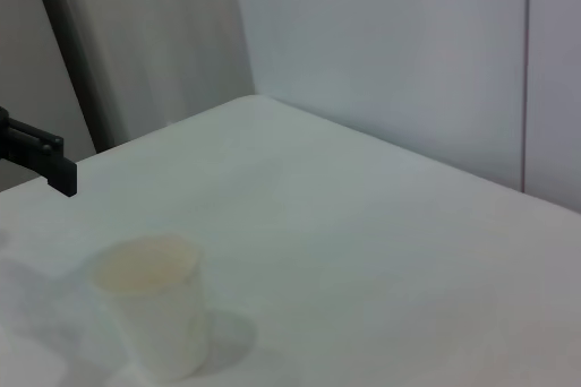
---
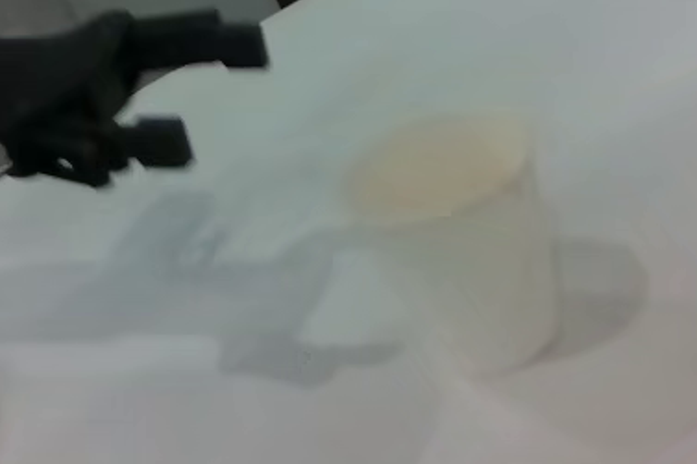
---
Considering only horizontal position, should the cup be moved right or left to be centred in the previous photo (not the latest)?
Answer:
right
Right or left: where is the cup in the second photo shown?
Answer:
right
